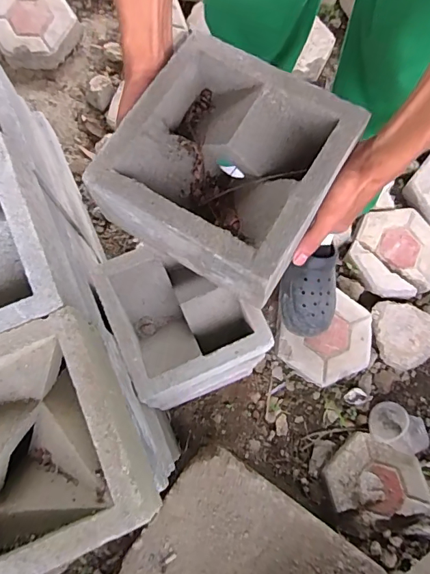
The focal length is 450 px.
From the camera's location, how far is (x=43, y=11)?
3.625ft

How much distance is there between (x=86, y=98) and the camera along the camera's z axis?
111.5 cm

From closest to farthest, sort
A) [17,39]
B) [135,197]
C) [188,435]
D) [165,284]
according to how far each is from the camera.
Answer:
[135,197] → [165,284] → [188,435] → [17,39]

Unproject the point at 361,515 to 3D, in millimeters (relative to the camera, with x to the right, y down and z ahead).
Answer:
(287, 448, 875)

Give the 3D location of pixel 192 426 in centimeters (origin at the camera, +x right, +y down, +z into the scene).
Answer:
(-4.6, 28.8, 92.9)

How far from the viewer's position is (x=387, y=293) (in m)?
0.984

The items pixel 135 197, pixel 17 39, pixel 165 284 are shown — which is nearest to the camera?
pixel 135 197

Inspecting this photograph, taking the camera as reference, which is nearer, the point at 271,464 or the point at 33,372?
the point at 33,372

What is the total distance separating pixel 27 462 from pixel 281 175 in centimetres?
36.5

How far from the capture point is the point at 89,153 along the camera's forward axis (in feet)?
3.570

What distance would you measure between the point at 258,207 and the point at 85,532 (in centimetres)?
31.3

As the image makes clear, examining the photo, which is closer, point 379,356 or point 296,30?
point 296,30

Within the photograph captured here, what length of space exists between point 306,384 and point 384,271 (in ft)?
0.995

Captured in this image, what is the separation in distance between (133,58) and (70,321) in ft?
0.863

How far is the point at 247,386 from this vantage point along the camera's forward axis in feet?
3.173

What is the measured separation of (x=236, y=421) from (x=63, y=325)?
612 millimetres

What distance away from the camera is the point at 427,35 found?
48.3 cm

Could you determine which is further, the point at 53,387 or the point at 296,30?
the point at 296,30

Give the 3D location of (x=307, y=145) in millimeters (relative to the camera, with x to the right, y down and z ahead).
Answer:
(95, -145, 461)

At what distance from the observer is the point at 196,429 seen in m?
0.927

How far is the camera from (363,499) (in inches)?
34.05

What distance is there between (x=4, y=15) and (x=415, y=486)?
1405 mm

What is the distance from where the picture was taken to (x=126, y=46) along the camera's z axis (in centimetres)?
44.0
